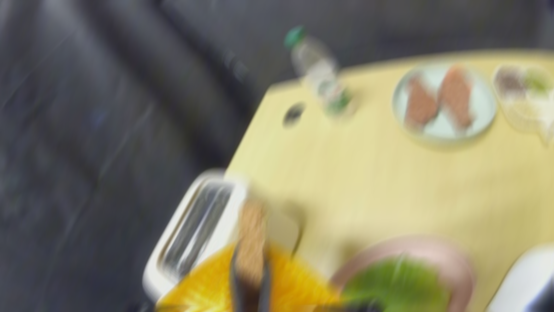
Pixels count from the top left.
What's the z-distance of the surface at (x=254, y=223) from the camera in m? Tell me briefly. I'd say 0.139 metres.
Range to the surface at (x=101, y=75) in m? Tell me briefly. Around 0.491 metres.
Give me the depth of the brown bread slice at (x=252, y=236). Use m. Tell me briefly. Roughly 0.130 metres from the viewpoint.
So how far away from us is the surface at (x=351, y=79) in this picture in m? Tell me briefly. Its depth is about 0.551 metres.
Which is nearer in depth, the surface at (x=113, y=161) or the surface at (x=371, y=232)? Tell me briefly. That's the surface at (x=371, y=232).
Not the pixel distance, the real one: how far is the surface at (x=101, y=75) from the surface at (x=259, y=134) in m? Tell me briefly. About 0.484 metres.
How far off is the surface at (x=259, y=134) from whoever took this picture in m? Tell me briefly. Estimated at 0.623 metres.
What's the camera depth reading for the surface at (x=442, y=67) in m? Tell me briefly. About 0.369 metres from the camera.
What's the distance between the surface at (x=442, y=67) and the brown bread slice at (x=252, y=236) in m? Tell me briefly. Around 0.497 metres, point to point.
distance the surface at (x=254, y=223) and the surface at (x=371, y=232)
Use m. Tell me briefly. I get 0.243 metres.
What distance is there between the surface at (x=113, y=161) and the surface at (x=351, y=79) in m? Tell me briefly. Estimated: 0.667 metres.
